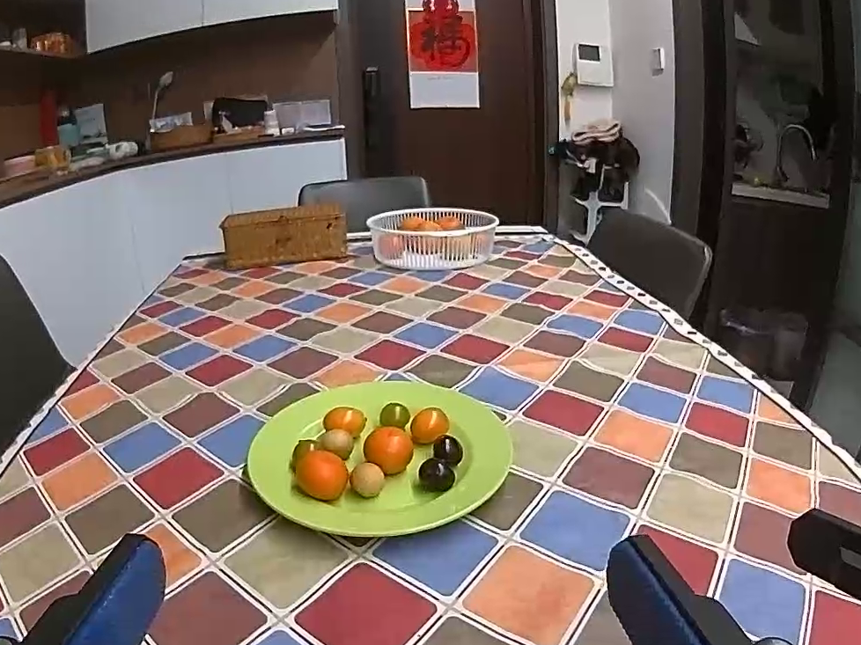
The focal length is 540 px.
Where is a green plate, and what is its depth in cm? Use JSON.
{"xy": [472, 492], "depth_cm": 38.6}
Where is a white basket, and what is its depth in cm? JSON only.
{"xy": [432, 238], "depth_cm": 94.3}
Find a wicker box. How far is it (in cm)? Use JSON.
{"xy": [284, 234], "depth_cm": 103.0}
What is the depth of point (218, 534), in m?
0.380
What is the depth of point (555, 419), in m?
0.498
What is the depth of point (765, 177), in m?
2.162
